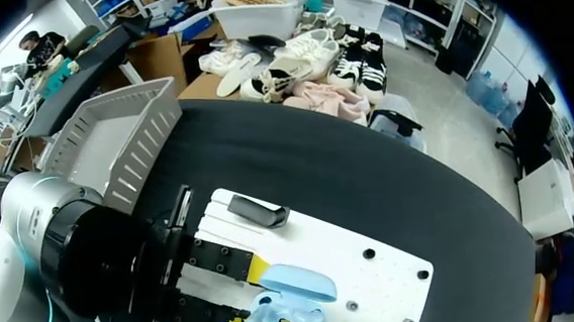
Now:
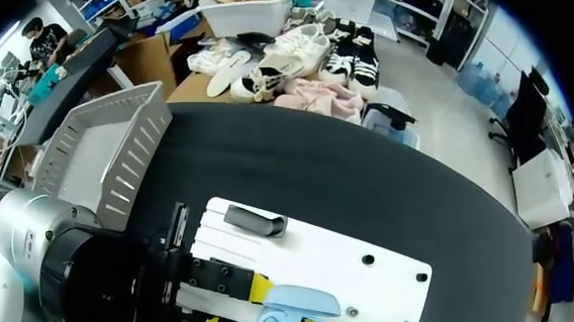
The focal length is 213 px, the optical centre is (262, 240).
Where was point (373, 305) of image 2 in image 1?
[373, 299]
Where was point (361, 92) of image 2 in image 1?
[368, 96]
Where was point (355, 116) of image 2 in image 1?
[361, 119]
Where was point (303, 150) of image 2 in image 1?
[308, 147]
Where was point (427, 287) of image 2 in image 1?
[429, 285]
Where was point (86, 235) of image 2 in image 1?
[91, 206]
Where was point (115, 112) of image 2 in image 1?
[126, 106]
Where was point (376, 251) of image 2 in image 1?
[377, 246]
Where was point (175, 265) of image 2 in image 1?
[176, 243]
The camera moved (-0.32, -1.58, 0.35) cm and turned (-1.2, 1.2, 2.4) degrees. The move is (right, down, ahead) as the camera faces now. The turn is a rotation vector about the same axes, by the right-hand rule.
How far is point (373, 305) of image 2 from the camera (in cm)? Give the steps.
Same point in image 1: (373, 299)
Lens distortion: too large to triangulate
Depth ≈ 21.2 cm
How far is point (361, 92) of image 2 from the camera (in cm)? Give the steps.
Same point in image 1: (368, 96)
Lens distortion: too large to triangulate
Depth ≈ 50.1 cm
